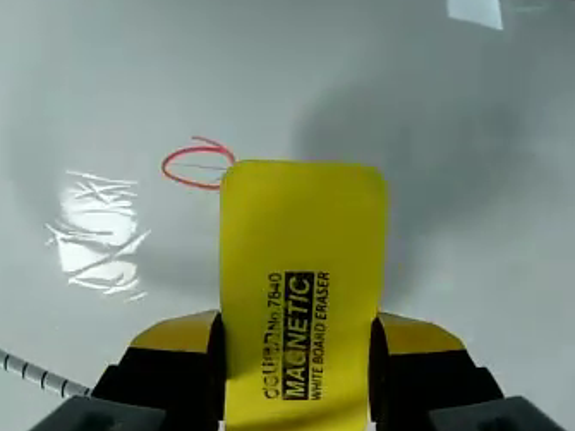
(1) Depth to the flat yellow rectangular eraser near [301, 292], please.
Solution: 9.4 centimetres
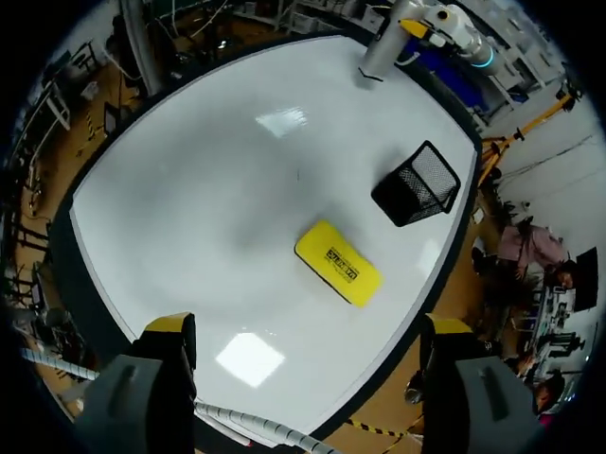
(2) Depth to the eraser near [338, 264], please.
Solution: 22.4 centimetres
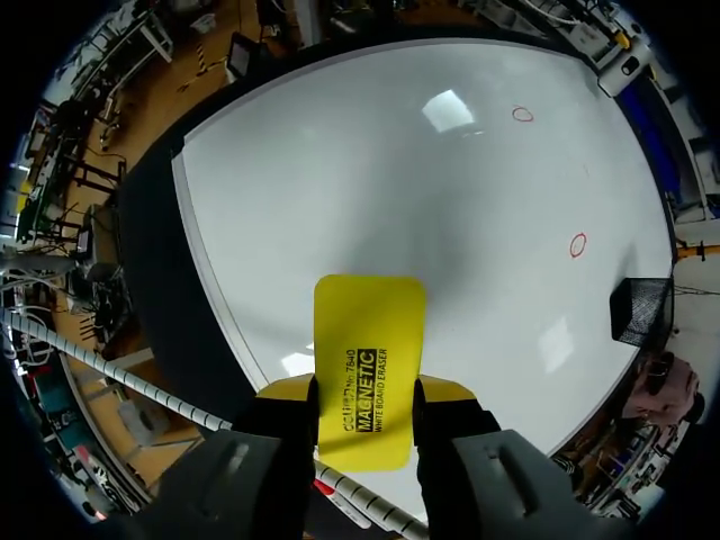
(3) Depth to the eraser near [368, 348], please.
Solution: 9.1 centimetres
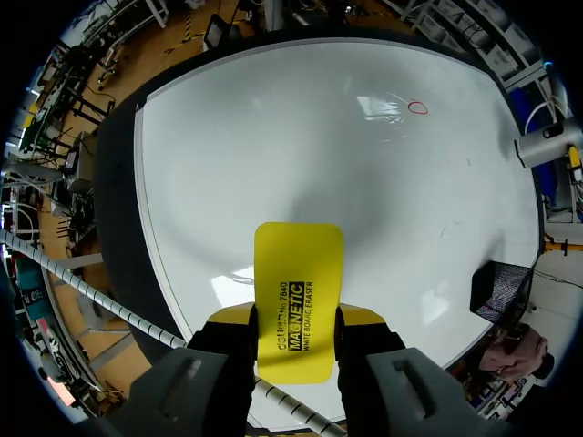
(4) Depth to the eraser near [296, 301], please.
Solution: 9.2 centimetres
